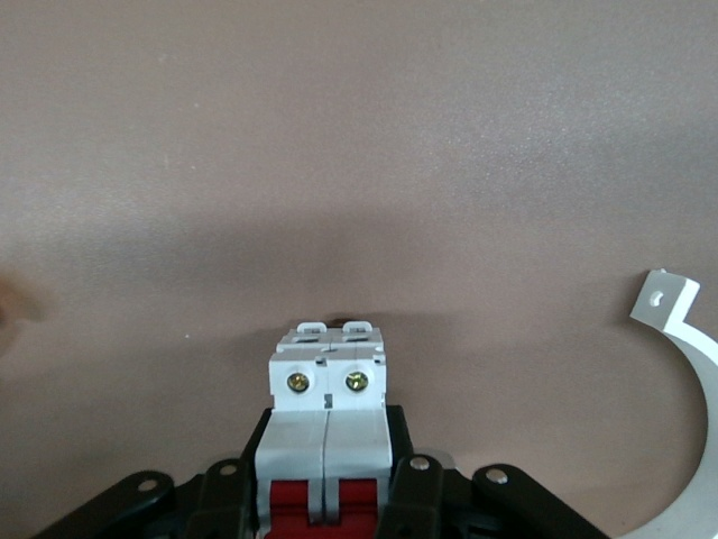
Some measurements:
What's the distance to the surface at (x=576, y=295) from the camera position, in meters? 0.174
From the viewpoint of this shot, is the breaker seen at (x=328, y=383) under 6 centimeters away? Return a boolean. False
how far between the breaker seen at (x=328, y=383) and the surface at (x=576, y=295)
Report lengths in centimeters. 10.7
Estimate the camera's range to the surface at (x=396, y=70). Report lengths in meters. 0.162
